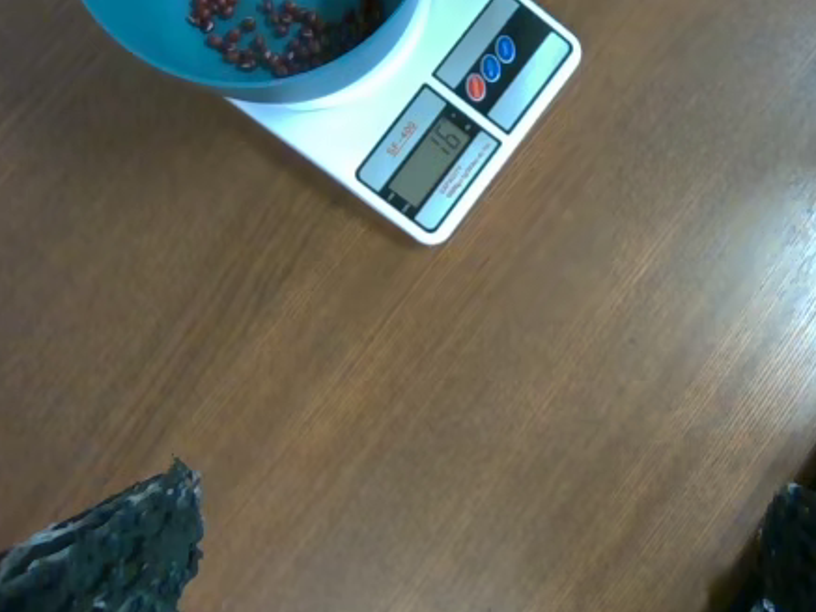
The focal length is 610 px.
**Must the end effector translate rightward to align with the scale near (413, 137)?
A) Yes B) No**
B)

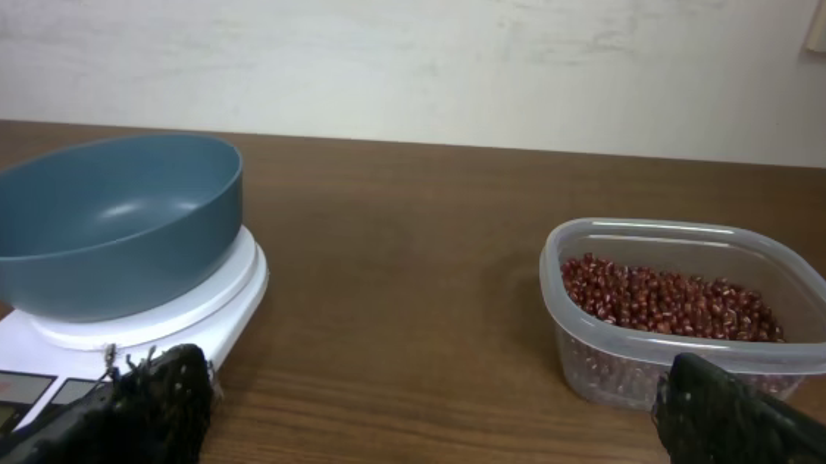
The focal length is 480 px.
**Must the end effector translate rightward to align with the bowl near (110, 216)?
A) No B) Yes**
A)

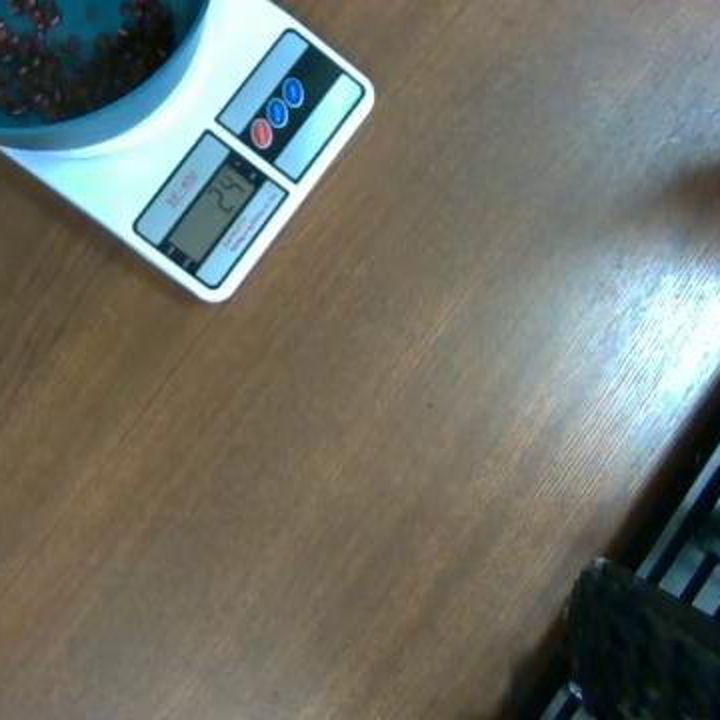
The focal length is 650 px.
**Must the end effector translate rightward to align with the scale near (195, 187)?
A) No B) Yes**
A)

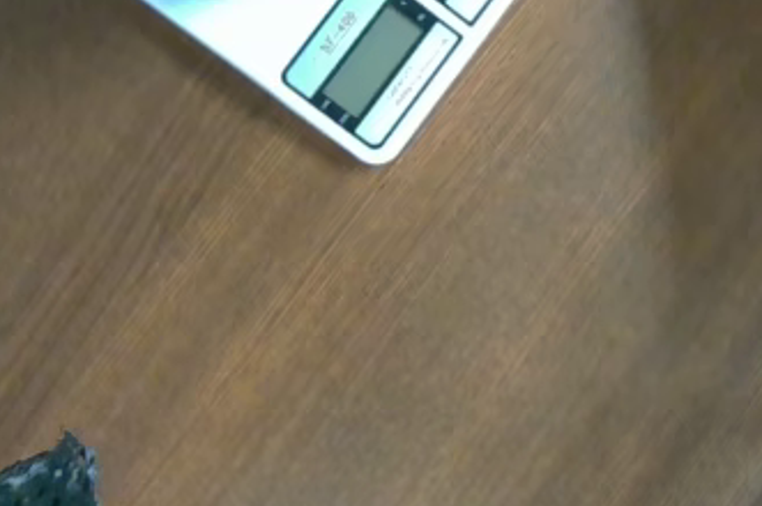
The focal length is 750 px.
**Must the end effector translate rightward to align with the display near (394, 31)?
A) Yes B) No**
B)

